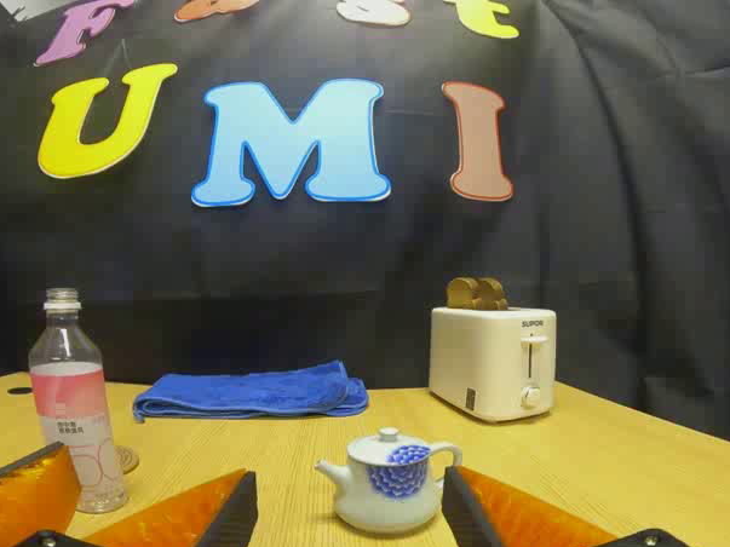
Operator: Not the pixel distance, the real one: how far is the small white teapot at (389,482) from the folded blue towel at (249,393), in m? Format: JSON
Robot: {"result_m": 0.357}
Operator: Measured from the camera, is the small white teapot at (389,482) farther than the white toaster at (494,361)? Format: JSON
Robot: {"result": false}
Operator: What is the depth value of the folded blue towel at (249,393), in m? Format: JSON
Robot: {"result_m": 0.524}
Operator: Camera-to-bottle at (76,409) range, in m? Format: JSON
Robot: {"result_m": 0.209}
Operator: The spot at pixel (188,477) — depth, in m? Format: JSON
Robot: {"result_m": 0.290}
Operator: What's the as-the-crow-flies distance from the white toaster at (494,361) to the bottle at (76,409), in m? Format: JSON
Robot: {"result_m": 0.456}
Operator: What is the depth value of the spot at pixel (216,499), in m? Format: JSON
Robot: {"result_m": 0.106}
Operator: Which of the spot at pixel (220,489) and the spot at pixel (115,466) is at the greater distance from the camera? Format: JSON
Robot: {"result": "spot at pixel (115,466)"}
